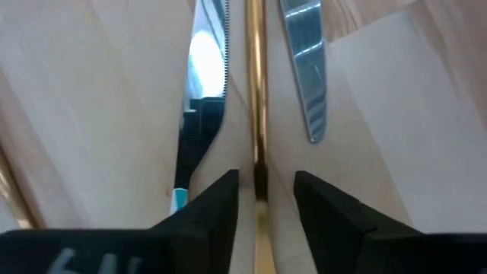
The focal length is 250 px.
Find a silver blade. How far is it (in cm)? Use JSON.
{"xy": [207, 80], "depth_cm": 9.0}
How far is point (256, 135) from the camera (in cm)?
9.1
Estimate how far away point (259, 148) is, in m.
0.091
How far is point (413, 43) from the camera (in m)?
0.087
